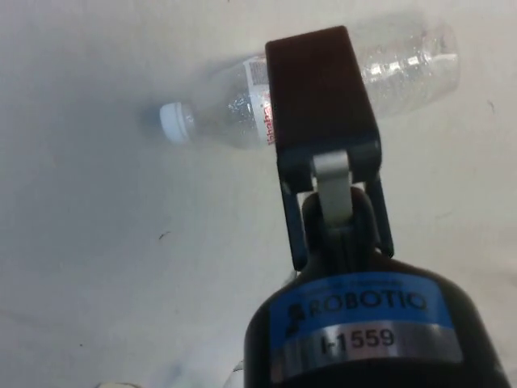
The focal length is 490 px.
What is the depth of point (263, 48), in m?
0.396
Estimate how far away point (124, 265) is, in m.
0.536
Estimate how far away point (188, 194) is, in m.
0.483
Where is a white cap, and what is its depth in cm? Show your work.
Position in the image: (173, 112)
Edges: (174, 103), (175, 142)
Size in the image = sqrt((175 - 174)^2 + (142 - 103)^2) = 39 px
Physical size: about 3.1 cm
Distance = focal length * physical size / size in the image = 490 * 3.1 / 39 = 38.9 cm
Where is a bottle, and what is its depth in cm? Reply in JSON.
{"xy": [409, 72], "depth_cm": 35.5}
